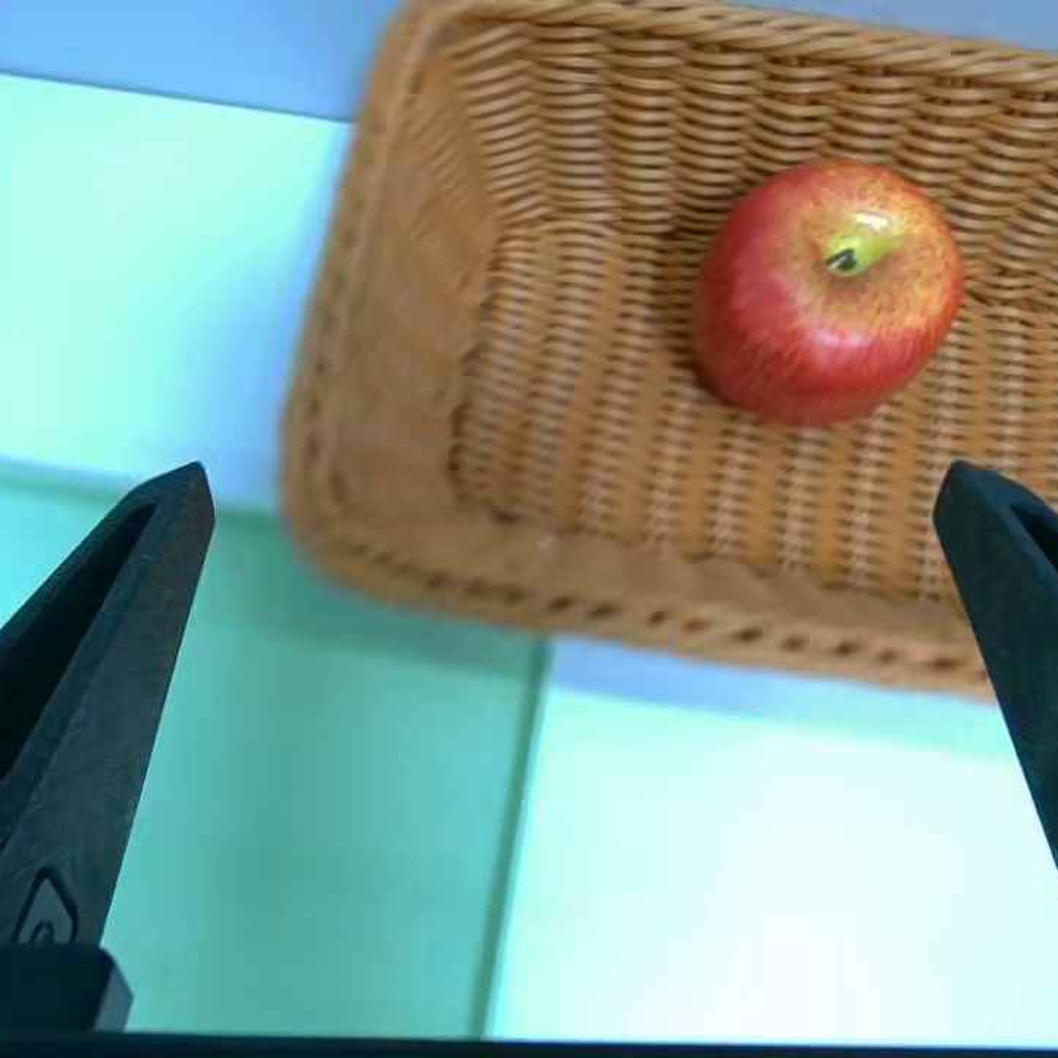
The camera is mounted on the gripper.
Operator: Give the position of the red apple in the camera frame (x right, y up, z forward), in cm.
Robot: (9.9, 7.2, 27.6)
